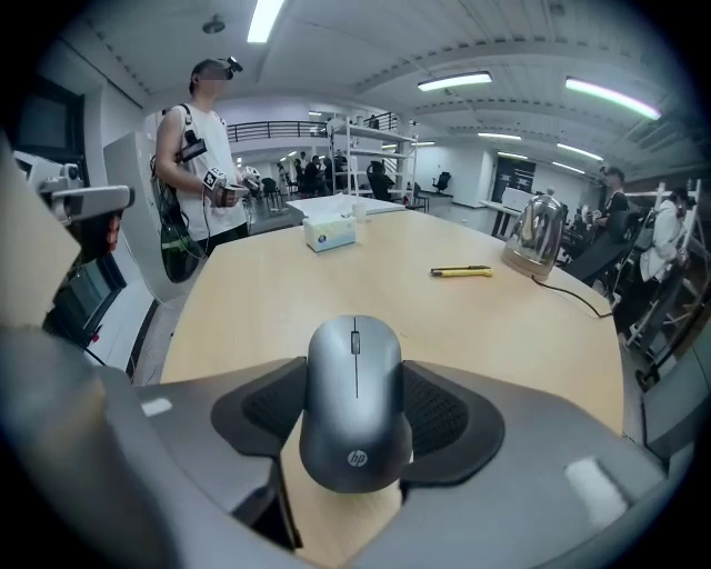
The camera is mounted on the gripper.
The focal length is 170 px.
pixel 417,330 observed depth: 0.227 metres.
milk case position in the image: No milk case visible.
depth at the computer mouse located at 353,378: 0.085 metres.
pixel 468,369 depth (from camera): 0.169 metres.
